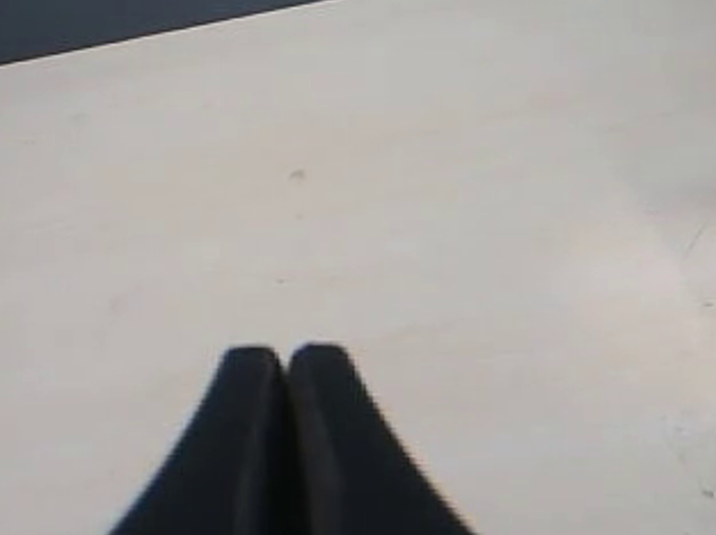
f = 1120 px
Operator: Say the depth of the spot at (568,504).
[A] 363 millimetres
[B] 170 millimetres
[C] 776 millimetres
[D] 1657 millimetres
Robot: A
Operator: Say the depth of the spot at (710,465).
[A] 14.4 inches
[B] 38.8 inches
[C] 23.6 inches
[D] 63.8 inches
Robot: A
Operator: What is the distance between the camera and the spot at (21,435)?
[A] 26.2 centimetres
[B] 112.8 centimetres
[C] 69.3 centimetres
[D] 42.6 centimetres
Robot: D
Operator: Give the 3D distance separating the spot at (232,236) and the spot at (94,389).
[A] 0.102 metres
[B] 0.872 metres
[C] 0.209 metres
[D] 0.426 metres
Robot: A
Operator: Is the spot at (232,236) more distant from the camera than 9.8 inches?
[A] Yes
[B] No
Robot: A
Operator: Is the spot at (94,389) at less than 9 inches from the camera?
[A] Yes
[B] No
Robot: B
